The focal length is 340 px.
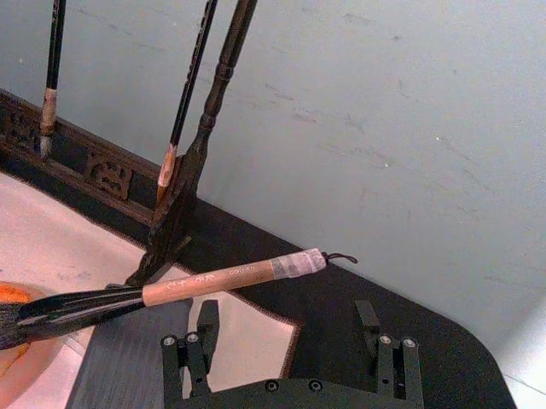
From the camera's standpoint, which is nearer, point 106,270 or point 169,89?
point 106,270

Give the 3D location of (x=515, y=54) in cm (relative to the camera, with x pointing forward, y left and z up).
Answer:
(34.0, -25.0, 15.4)

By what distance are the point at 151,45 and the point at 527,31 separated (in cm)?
43.0

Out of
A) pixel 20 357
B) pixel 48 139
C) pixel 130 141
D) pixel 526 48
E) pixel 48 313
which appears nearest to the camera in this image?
pixel 48 313

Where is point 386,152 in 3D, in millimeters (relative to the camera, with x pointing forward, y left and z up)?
(408, -140, 63)

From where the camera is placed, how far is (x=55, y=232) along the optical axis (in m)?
0.329

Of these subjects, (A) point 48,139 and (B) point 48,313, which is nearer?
(B) point 48,313

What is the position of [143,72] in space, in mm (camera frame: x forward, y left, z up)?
(459, 175, 182)

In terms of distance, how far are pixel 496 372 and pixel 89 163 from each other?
50.6 cm

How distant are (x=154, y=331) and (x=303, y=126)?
0.296m

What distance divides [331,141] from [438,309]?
27.6 cm

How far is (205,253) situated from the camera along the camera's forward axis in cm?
38.9

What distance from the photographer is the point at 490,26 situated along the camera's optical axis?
13.29 inches

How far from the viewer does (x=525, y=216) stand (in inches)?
15.40

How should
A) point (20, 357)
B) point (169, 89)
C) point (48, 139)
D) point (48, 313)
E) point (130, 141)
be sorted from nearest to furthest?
point (48, 313) < point (20, 357) < point (48, 139) < point (169, 89) < point (130, 141)

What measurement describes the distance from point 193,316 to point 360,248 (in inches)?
9.97

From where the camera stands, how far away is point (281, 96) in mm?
418

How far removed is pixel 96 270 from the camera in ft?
1.011

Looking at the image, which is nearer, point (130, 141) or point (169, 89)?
point (169, 89)

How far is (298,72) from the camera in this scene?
403 mm

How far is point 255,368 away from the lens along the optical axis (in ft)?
0.913

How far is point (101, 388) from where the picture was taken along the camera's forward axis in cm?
18.5

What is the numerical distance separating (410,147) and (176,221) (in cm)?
28.2
